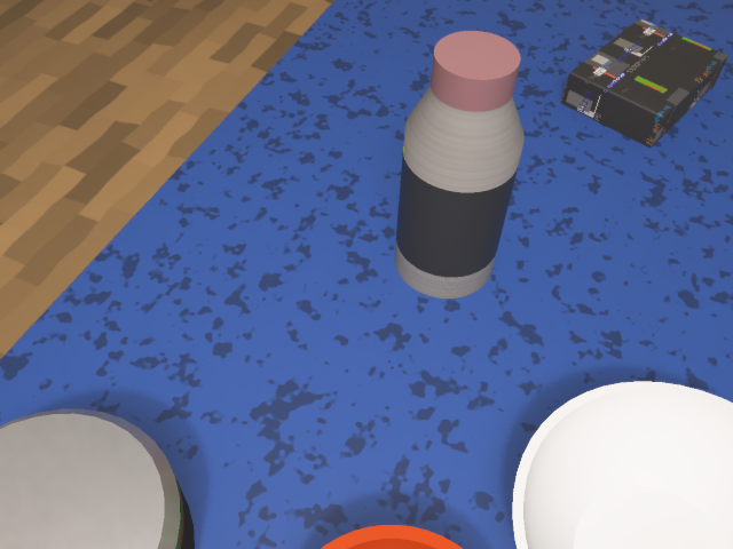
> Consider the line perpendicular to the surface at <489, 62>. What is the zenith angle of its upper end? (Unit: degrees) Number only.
0
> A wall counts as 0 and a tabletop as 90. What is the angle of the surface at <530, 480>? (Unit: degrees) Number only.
29
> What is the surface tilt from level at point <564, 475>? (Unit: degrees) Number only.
49
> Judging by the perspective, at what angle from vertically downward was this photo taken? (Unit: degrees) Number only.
40
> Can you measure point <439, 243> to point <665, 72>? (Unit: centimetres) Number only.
19.9
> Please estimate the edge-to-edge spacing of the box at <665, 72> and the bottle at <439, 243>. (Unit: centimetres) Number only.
11.8
